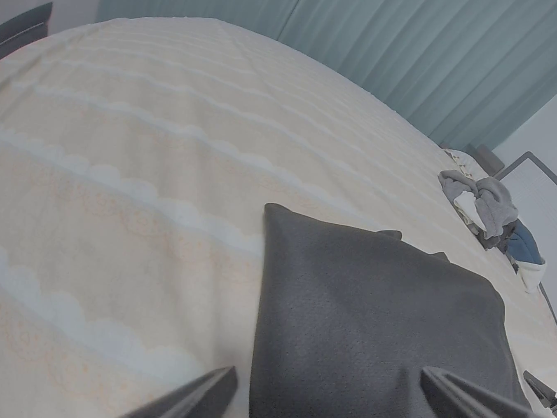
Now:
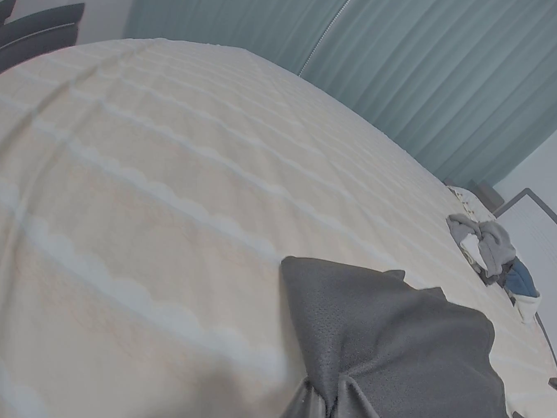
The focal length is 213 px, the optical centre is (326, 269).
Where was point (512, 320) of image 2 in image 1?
[515, 289]
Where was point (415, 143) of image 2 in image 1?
[406, 106]
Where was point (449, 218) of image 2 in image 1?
[441, 175]
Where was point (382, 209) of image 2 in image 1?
[349, 154]
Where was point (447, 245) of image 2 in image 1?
[439, 202]
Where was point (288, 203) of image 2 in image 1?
[201, 142]
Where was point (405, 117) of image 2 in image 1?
[394, 78]
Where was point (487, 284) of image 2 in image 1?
[486, 247]
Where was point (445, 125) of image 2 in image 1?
[438, 85]
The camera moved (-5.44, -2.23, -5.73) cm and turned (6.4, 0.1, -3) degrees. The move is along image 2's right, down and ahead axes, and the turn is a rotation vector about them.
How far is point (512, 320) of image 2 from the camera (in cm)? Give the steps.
Match in image 1: (515, 289)
Lens distortion: too large to triangulate
Depth by eye ≈ 49.6 cm
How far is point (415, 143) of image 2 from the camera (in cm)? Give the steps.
Match in image 1: (406, 106)
Lens distortion: too large to triangulate
Depth by eye ≈ 134.3 cm
